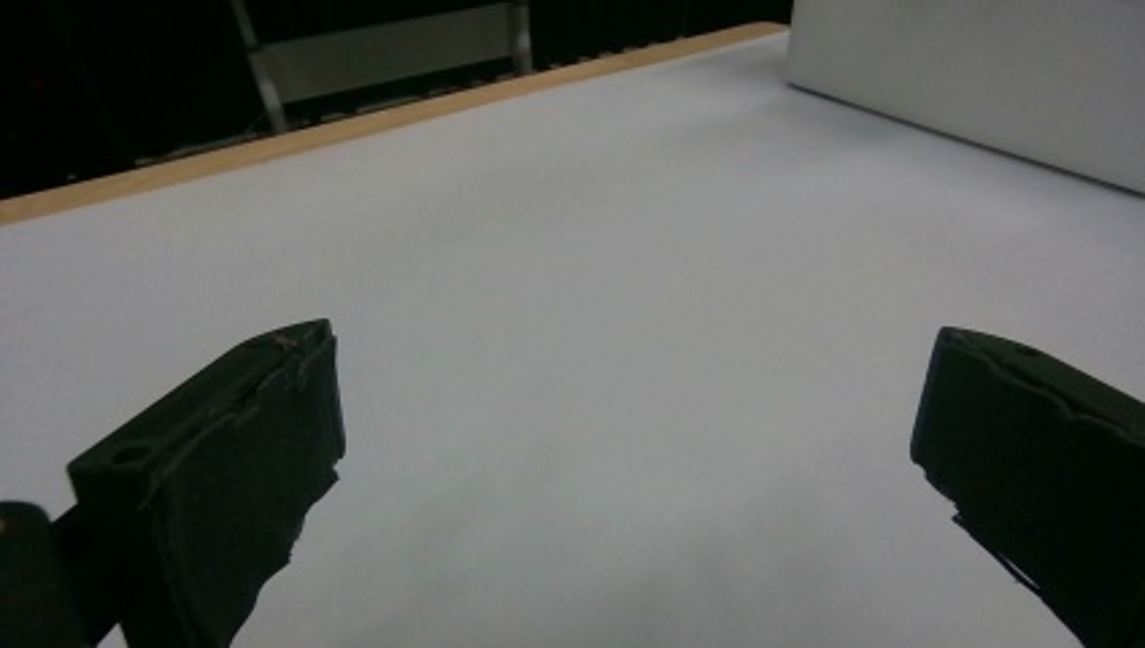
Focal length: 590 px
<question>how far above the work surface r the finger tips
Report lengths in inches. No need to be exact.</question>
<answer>3</answer>
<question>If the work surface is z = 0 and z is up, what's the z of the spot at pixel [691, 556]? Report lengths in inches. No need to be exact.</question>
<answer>0</answer>
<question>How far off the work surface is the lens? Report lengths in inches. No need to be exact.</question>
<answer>6</answer>
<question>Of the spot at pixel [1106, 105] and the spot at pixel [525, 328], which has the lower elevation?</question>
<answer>spot at pixel [525, 328]</answer>
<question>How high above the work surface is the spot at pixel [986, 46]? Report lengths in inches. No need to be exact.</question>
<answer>2</answer>
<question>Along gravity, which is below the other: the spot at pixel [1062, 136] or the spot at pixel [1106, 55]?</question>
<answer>spot at pixel [1062, 136]</answer>
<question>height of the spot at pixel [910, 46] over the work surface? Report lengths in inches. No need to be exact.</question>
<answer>2</answer>
